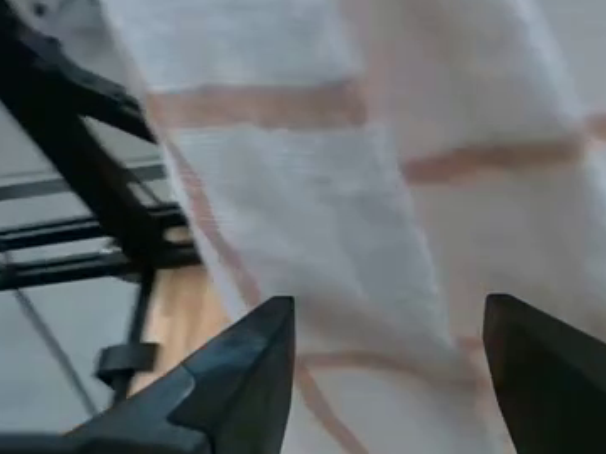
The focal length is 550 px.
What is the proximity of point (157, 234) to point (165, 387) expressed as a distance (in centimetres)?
48.4

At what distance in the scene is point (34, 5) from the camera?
8.617ft

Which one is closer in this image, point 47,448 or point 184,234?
point 47,448

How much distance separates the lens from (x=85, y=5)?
2.498 m

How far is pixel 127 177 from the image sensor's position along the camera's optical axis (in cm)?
49.1

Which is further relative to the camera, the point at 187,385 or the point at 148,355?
the point at 148,355

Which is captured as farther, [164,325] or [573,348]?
[164,325]

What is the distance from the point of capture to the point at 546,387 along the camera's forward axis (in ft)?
0.260

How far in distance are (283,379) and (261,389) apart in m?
0.017

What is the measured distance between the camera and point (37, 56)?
0.376m

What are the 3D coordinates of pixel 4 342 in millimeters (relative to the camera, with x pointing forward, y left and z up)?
(1473, 781, -303)

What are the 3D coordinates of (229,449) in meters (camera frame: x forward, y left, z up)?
(0.065, 0.009, -0.026)

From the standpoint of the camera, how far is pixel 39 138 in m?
0.425

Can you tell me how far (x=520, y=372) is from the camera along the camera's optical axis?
8.7 centimetres

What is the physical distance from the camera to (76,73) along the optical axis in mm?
391

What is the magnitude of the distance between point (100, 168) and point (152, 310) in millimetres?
146

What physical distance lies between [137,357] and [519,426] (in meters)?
0.445

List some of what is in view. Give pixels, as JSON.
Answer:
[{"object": "hanging towel", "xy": [411, 152]}]
